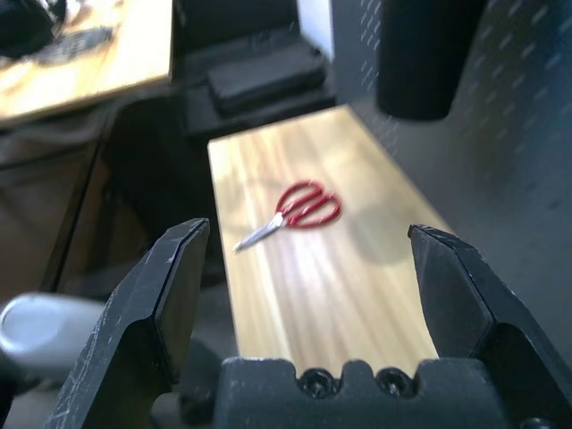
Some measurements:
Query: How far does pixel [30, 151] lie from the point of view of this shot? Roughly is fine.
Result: Approx. 2.06 metres
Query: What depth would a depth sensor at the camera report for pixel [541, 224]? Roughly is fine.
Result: Approx. 0.30 metres
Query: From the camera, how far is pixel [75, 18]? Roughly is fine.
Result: Approx. 1.20 metres
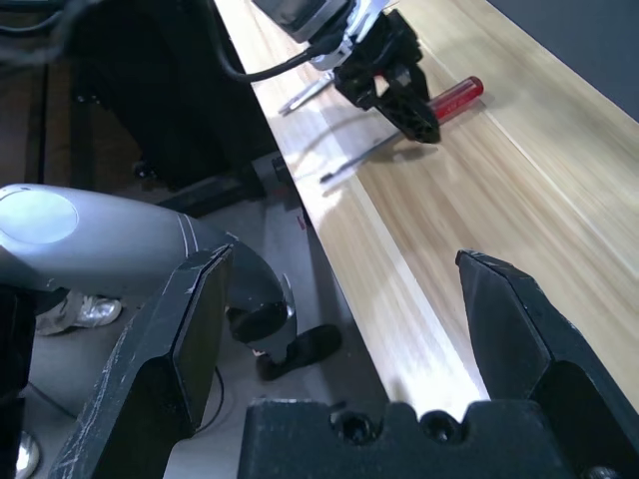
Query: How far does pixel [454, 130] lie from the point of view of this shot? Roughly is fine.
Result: Approx. 0.36 metres
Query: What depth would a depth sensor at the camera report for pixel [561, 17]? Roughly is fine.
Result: Approx. 0.37 metres
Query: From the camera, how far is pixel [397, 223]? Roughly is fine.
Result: Approx. 0.32 metres
